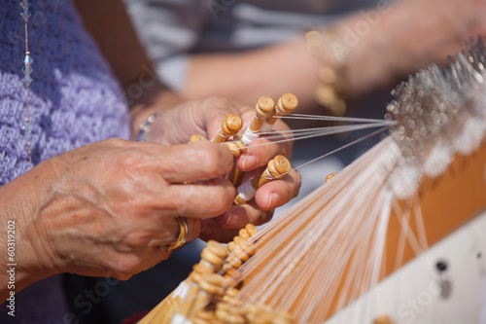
Please determine how far apart the wooden bobbin near (x=265, y=177) and the gold bracelet near (x=329, y=74) are. I need it in cm.
Answer:
21.4 cm
Work out how far the gold bracelet is from the camera's viewpoint. I need it in cm.
Answer:
50.1 cm
Depth to the spot at (x=105, y=119), please. I need it in cm.
Answer:
40.5 cm
distance the spot at (x=105, y=119) and the spot at (x=87, y=189)
I need it in cm.
Answer:
13.5 cm
Measure how far the spot at (x=60, y=127) and the spot at (x=162, y=123) are from each other. I need it in cm.
Answer:
6.6 cm
Estimate depth: the wooden bobbin near (x=265, y=177). I need it in cm.
Answer:
31.3 cm
